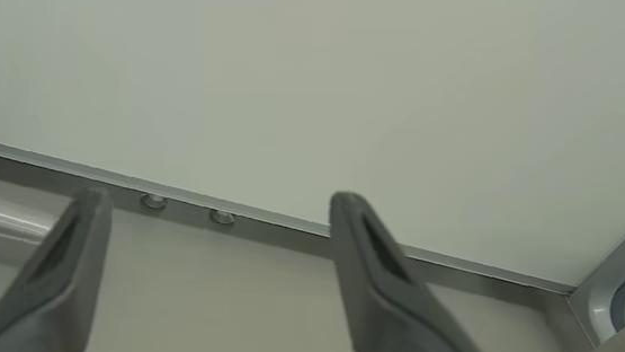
The camera is separated from pixel [158, 219] by 767 mm.
A straight line from pixel [158, 219] to pixel [107, 112] would be 198 mm long.
In this image, the depth of pixel [587, 282] is roughly 905 mm.
The distance from the camera to pixel [564, 237] is 848 mm.
Of the two, pixel [107, 112] and pixel [324, 280], the one nearest the camera is pixel [107, 112].
In this image, the depth of pixel [403, 322] is roughly 80 mm.
